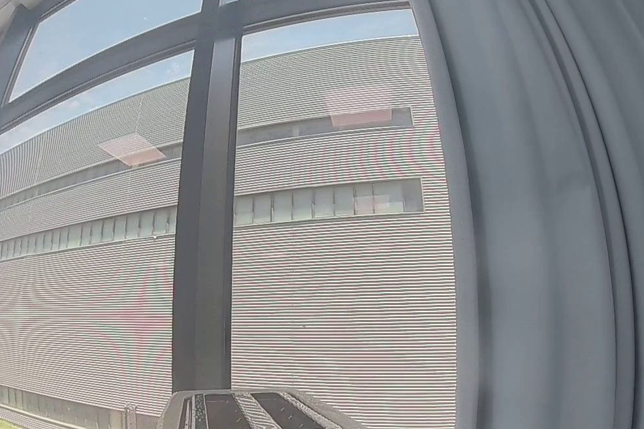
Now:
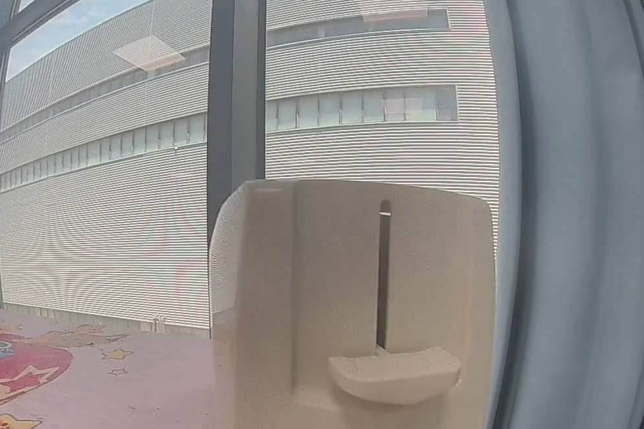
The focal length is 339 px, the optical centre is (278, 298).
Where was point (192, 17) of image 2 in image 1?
[174, 114]
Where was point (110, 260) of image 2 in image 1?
[81, 350]
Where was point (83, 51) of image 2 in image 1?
[64, 135]
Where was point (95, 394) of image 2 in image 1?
out of view
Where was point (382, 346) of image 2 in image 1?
out of view
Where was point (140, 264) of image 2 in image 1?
[111, 358]
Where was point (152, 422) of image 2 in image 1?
out of view
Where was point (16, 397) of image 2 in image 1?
out of view
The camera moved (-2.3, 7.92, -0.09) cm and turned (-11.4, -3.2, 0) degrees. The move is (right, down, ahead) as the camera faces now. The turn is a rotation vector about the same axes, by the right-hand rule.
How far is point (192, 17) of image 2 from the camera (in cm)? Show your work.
In image 1: (174, 114)
Lens distortion: too large to triangulate
Estimated depth ≈ 69.6 cm
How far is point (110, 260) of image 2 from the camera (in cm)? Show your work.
In image 1: (81, 350)
Lens distortion: too large to triangulate
Estimated depth ≈ 94.1 cm
